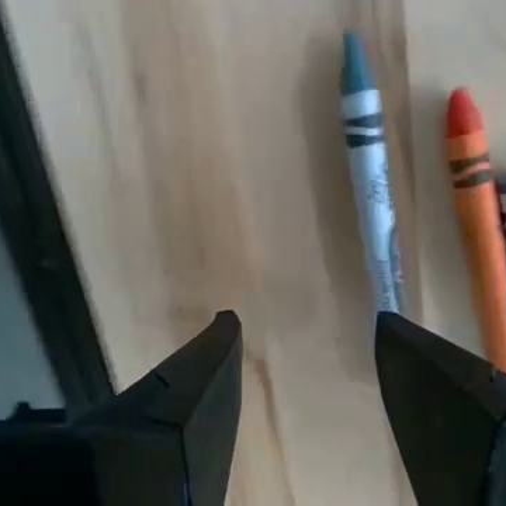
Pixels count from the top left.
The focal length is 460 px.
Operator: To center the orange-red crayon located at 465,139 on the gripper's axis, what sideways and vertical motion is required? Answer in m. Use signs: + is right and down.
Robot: (0.031, -0.044)
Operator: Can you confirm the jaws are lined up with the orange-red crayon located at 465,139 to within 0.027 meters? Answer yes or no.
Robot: no
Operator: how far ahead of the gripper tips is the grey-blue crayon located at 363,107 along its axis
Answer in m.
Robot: 0.008
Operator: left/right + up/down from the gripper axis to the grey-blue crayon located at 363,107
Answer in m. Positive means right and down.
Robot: (0.009, -0.051)
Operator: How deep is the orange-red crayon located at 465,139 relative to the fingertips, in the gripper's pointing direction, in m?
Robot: 0.006
